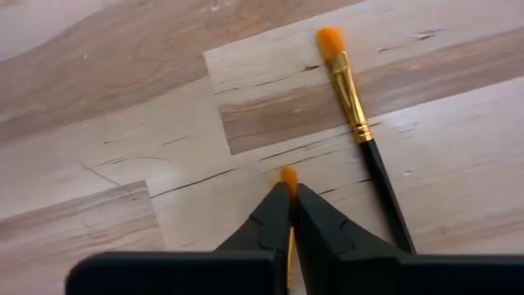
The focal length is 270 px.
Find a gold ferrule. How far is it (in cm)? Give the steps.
Position in the image: (339, 62)
Opposite edges: (335, 56), (363, 141)
Span in the image = √((363 - 335)² + (141 - 56)²) = 89 px
Actual span ≈ 3.2 cm
Distance from the camera = focal length · actual span / span in the image = 270 · 3.2 / 89 = 9.7 cm
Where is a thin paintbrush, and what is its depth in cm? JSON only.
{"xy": [330, 36], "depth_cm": 9.5}
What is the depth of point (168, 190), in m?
0.106
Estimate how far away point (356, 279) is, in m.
0.044
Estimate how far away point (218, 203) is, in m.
0.105
